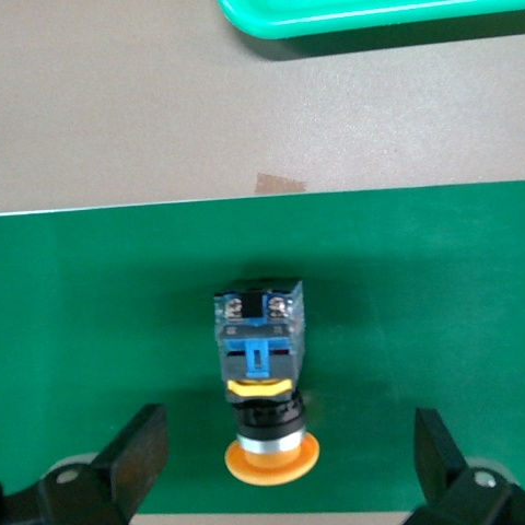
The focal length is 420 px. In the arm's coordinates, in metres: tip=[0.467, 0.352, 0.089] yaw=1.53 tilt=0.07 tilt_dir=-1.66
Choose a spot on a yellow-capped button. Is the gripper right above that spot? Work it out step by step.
Yellow-capped button: pixel (263, 372)
Spot straight below the gripper: (294, 418)
Error right in the picture ≈ -0.010 m
Error up in the picture ≈ 0.022 m
Picture right, in the arm's axes = (cos(yaw), sin(yaw)) = (cos(1.53), sin(1.53)) = (0.041, 0.999)
Picture up, in the arm's axes = (-sin(yaw), cos(yaw)) = (-0.999, 0.041)
Move = error right · picture right + error up · picture up = -0.010 · (0.041, 0.999) + 0.022 · (-0.999, 0.041) = (-0.022, -0.009) m
Goal = tip + move = (0.467, 0.352) + (-0.022, -0.009) = (0.445, 0.343) m
Length of the move = √((-0.022)² + (-0.009)²) = 0.024 m
Lined up (within 0.02 m)? 0.024 ≥ 0.02, so no
